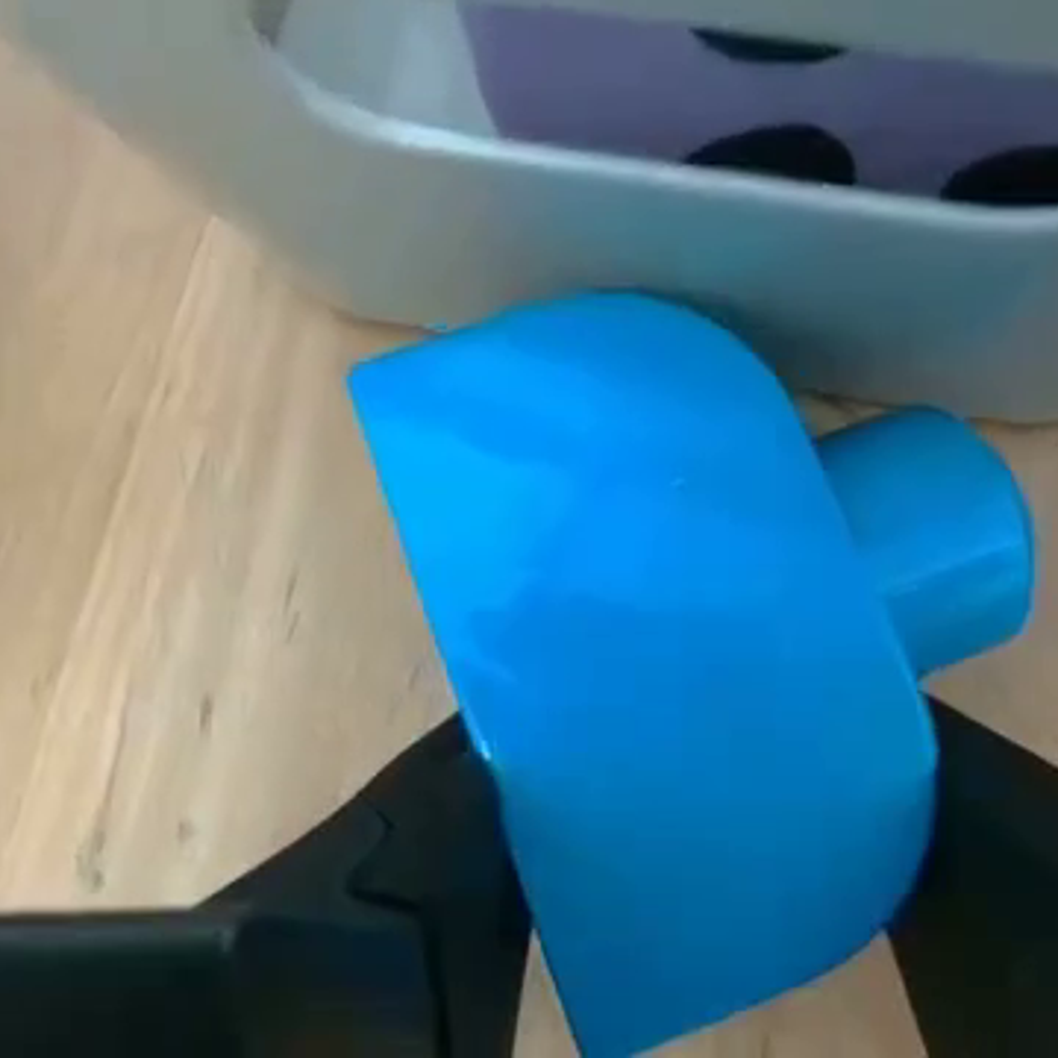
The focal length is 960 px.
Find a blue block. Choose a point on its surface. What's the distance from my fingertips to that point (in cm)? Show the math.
Where the fingertips would meet: pixel (684, 705), depth ≈ 11.0 cm
Blue block: pixel (662, 736), depth ≈ 7.9 cm
Forward = object depth - fingertip depth = 7.9 - 11.0 = -3.1 cm
Right of the fingertips ≈ -0.5 cm
Down from the fingertips ≈ -0.3 cm
Distance = √(forward² + right² + down²) = √((-3.1)² + (-0.5)² + (-0.3)²) = 3.2 cm
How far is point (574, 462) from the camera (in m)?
0.085
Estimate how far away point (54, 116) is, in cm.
12.5
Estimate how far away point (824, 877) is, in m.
0.078
